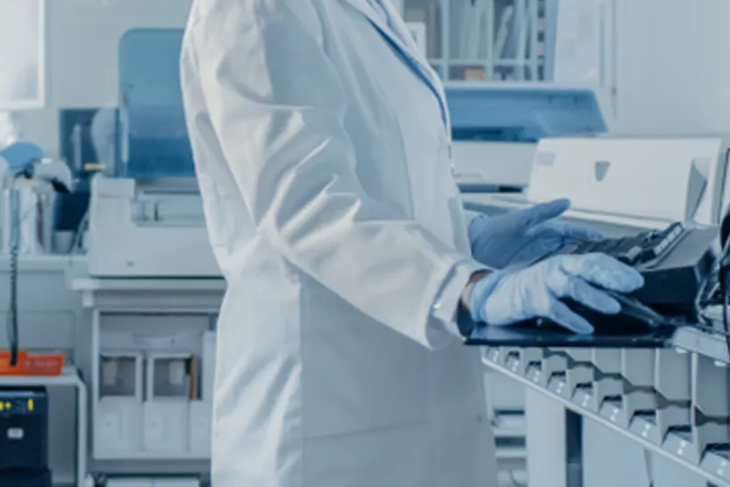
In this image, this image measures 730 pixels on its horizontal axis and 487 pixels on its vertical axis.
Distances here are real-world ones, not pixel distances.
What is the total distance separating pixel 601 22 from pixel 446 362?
434 cm

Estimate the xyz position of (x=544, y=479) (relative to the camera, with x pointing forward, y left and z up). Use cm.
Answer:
(293, -32, -42)

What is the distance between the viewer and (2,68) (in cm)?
469

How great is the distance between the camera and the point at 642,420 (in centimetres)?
181

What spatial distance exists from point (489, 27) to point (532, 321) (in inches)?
189

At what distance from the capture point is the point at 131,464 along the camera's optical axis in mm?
4674

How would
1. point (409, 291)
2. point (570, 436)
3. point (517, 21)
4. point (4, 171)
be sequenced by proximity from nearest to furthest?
point (409, 291) < point (570, 436) < point (4, 171) < point (517, 21)

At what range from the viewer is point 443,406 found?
157cm

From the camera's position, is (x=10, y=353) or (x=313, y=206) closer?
(x=313, y=206)

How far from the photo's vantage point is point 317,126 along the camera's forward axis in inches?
56.6

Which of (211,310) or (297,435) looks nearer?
(297,435)

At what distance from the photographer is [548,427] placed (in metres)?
2.88

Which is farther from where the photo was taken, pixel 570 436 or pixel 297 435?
pixel 570 436

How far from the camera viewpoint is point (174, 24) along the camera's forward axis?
20.1 feet

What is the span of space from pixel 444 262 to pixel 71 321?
3654 mm

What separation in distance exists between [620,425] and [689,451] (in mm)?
219

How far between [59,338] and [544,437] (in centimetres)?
234

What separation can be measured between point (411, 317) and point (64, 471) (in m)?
3.65

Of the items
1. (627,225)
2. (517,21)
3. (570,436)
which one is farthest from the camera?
(517,21)

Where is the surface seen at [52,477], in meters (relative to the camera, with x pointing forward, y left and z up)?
(4.69, 0.89, -0.67)

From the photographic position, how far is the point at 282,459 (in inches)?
59.5

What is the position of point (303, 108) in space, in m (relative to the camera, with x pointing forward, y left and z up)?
(1.44, 0.05, 0.12)

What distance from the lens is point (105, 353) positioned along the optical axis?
4570 millimetres
